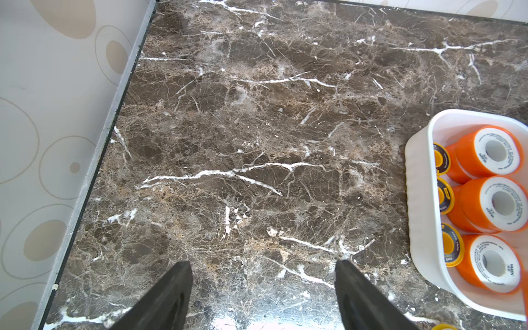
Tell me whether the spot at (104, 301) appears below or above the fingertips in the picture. below
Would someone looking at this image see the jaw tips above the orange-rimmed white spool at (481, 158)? no
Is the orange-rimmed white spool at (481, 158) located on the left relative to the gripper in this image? no
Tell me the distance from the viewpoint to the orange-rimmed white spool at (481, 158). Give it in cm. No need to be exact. 27 cm
